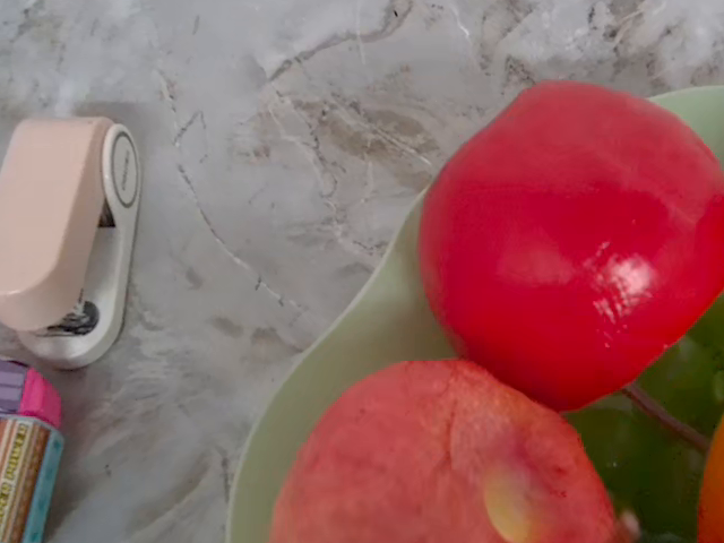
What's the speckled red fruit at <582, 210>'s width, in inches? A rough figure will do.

2 in

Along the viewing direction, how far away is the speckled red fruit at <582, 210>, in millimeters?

125 mm

